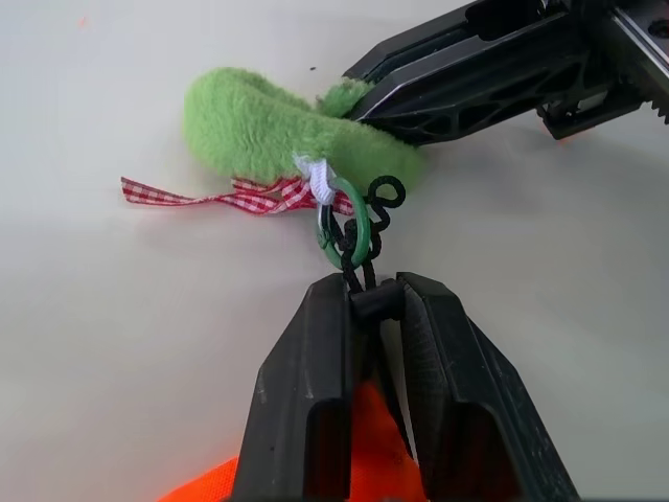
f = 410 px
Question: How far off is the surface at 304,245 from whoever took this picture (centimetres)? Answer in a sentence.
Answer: The depth of the surface at 304,245 is 11.0 cm.

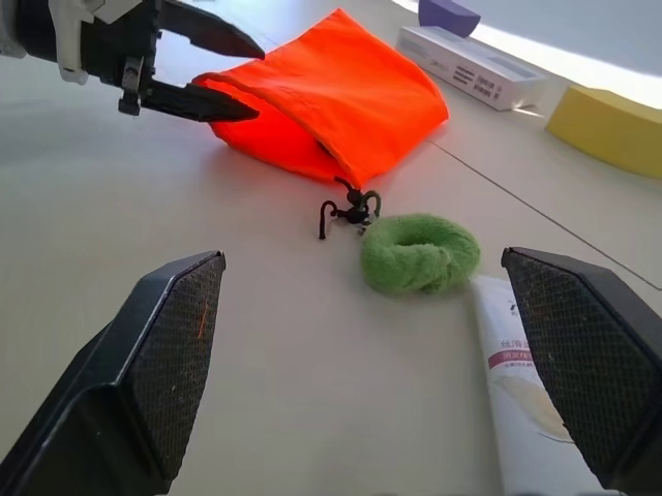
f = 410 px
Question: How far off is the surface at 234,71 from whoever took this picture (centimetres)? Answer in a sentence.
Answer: The depth of the surface at 234,71 is 28.5 cm.

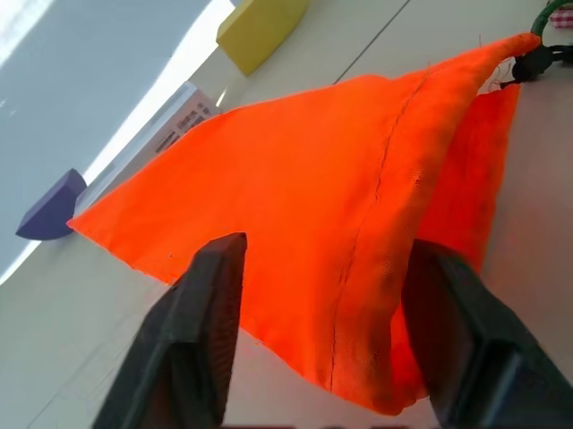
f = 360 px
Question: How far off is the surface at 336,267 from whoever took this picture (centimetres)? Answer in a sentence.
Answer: The depth of the surface at 336,267 is 8.8 cm.

